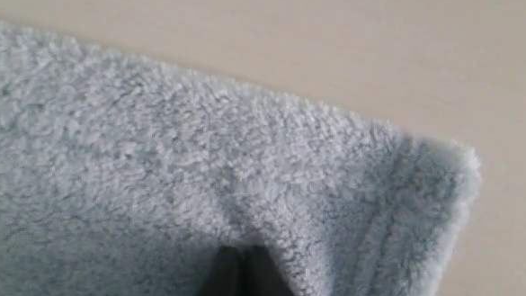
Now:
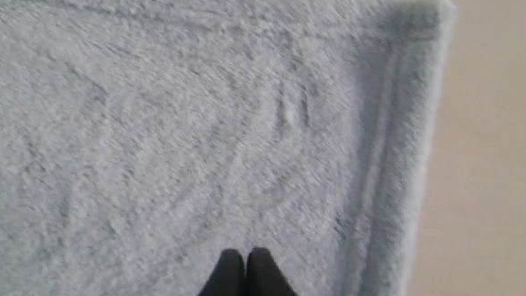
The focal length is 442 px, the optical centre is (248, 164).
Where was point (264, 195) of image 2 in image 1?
out of view
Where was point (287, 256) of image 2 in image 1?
out of view
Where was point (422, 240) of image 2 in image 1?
out of view
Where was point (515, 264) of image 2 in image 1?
out of view
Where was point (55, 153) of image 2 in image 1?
out of view
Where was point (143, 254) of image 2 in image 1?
out of view
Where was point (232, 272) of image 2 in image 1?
on the gripper
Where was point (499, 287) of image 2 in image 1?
out of view
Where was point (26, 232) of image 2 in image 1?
out of view
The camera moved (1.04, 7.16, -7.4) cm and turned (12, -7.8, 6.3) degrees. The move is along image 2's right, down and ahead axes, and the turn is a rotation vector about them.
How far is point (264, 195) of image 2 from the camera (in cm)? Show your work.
Same point in image 1: out of view, so can't triangulate
Depth by eye ≈ 18.3 cm
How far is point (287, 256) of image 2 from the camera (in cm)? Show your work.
Same point in image 1: out of view, so can't triangulate
Depth by eye ≈ 17.9 cm
